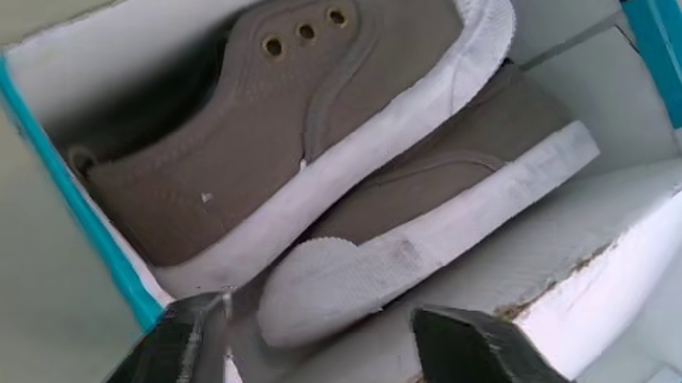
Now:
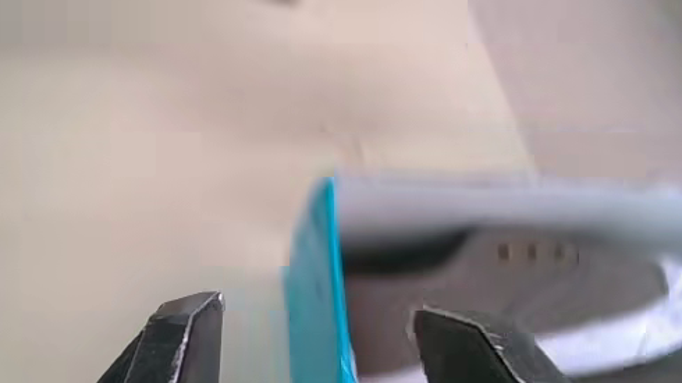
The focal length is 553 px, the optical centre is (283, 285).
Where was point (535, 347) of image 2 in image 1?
on the gripper
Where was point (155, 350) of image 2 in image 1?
on the gripper
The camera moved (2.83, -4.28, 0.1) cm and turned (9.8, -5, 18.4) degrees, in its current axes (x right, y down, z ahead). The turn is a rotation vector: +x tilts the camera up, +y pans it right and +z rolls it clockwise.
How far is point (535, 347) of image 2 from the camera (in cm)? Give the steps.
Same point in image 1: it moves with the camera, so can't triangulate
Depth by eye ≈ 7.7 cm
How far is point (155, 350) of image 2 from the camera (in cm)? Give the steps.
Same point in image 1: it moves with the camera, so can't triangulate
Depth by eye ≈ 7.3 cm
